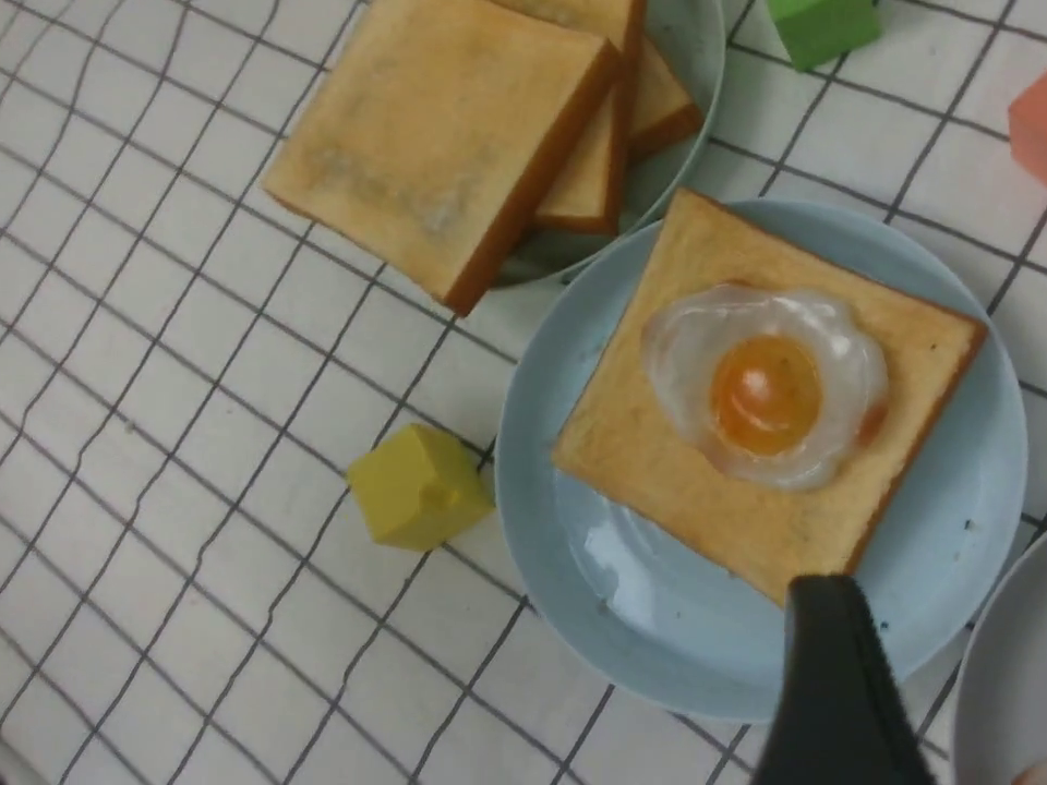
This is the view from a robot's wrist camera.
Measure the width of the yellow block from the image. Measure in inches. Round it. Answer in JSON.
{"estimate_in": 2}

